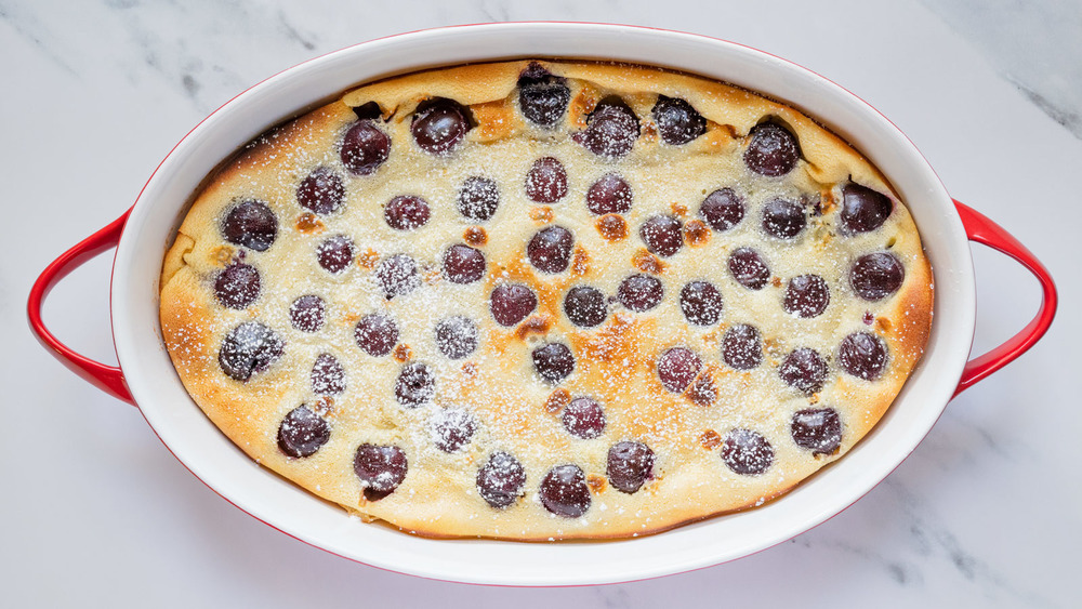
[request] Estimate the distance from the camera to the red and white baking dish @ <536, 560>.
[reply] Roughly 415 millimetres.
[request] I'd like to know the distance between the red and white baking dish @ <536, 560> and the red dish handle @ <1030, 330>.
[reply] Roughly 197 millimetres.
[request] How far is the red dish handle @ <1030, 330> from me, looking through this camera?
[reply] Roughly 394 millimetres.
